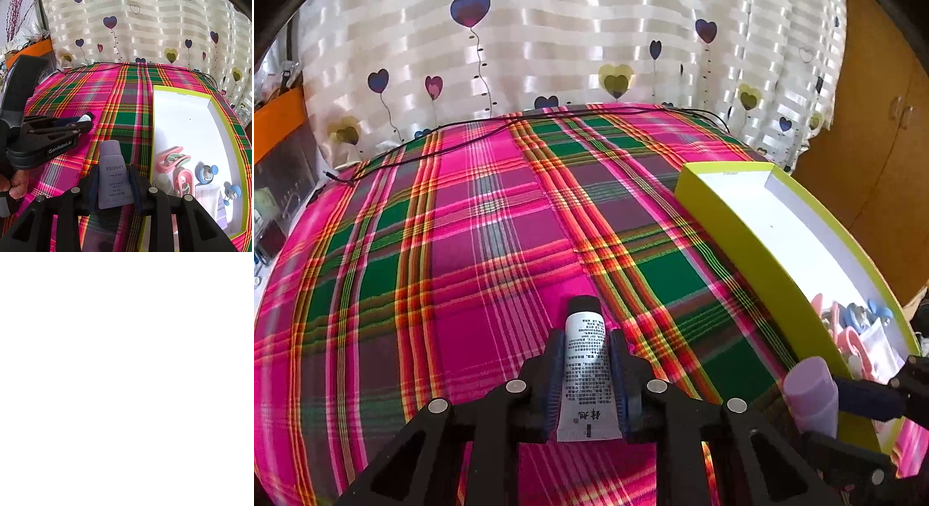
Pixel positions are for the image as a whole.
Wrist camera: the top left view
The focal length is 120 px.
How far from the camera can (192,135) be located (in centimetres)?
18.7

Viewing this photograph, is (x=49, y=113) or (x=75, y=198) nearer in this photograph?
(x=75, y=198)

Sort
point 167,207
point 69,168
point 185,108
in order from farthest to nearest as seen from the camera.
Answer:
point 185,108 > point 69,168 > point 167,207

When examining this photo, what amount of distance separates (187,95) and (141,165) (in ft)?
0.632

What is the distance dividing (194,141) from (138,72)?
1.026 ft

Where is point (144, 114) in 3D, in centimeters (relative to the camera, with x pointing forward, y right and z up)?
(23.2, 3.7, 2.3)

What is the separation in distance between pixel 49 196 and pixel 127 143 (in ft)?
0.478

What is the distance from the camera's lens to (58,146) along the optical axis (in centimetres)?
10.1

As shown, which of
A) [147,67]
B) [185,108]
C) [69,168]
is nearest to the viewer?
[69,168]

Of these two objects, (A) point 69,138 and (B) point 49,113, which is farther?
(B) point 49,113

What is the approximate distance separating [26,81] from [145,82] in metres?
0.316

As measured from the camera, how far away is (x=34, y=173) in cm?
14.6

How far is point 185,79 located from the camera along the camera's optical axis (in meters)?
0.359

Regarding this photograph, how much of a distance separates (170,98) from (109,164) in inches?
8.29

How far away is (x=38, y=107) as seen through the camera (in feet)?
0.948

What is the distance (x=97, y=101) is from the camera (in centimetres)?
27.1

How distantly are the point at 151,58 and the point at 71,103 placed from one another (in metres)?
0.418

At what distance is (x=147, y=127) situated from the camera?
0.684ft

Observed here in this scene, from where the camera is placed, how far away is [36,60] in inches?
2.63

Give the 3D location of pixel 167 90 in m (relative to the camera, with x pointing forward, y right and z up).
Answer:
(0.245, 0.093, 0.080)

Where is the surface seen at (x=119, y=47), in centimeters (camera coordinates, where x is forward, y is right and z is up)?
(46.6, -1.9, 36.4)

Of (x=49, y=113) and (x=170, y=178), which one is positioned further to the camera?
(x=49, y=113)

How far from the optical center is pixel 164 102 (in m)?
0.254
